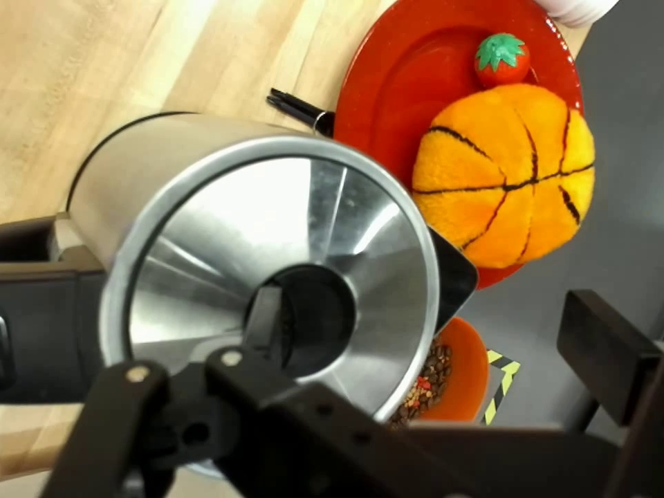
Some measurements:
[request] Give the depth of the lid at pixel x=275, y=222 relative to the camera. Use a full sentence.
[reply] The estimated depth of the lid at pixel x=275, y=222 from the camera is 159 millimeters.
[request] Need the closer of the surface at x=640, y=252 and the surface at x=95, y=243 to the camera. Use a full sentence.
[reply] Comparing the surface at x=640, y=252 and the surface at x=95, y=243, the smaller distance from the camera belongs to the surface at x=95, y=243.
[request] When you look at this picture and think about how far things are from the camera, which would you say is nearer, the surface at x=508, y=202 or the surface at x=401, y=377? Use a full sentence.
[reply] In this photo, of the surface at x=508, y=202 and the surface at x=401, y=377, the one closer to the camera is the surface at x=401, y=377.
